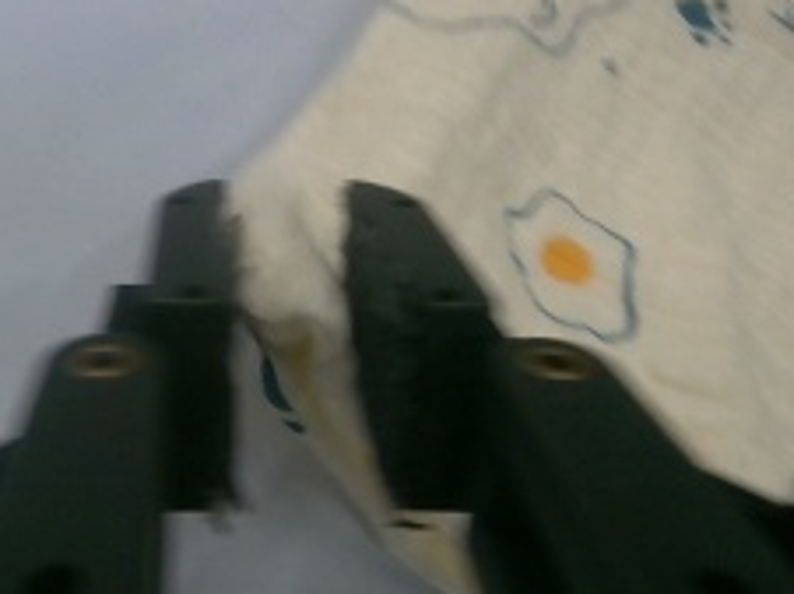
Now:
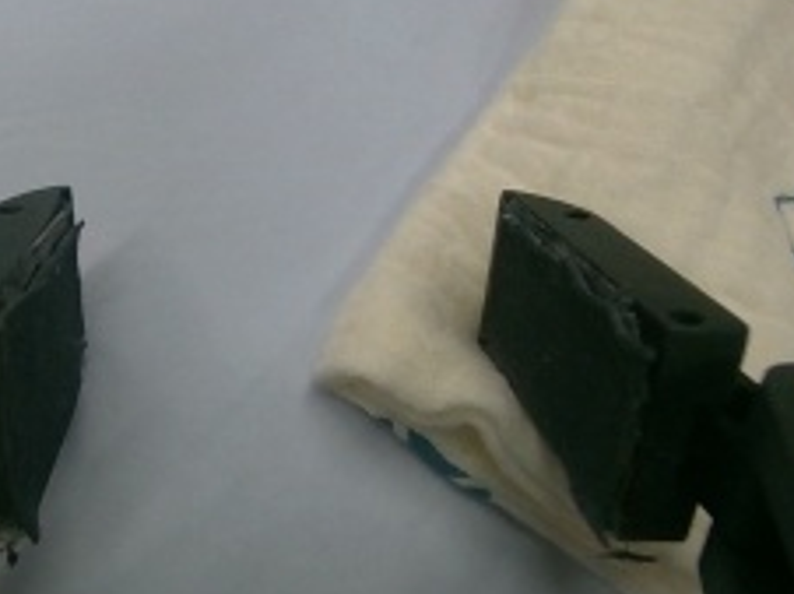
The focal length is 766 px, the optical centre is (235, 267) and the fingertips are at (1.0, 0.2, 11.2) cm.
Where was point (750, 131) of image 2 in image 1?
[492, 156]
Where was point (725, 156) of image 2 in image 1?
[471, 175]
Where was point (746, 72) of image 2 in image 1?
[495, 106]
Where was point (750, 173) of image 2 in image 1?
[488, 190]
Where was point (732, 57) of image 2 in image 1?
[485, 92]
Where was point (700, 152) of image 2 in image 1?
[454, 170]
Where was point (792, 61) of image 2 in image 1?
[529, 101]
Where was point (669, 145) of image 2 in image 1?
[432, 161]
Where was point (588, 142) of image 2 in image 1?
[374, 153]
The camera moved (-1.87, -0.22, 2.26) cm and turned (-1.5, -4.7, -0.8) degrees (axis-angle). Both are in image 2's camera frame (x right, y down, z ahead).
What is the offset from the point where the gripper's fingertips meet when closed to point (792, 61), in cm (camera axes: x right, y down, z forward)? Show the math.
In image 1: (529, 101)
Lens distortion: small
With the camera's turn undone = (529, 101) rotated by (1.5, 4.7, 0.8) degrees = (608, 78)
Shift in x = 608 - 792 = -184 px
Pixels from centre = 608 - 235 = 373 px
Depth = (focal length * move right - pixels from centre * move ahead) / shift = (766 * (-1.87) - 373 * 2.26) / (-184) = (-1432.42 - 842.98) / (-184) = -2275.4 / (-184) = 12.4 cm
Right of the camera ≈ 9.2 cm
Down from the camera ≈ -3.4 cm
From the fingertips = (right, down, depth) - fingertips = (9.2, -3.4, 12.4) - (1.0, 0.2, 11.2) = (8.2, -3.6, 1.2) cm
Between the fingers? no
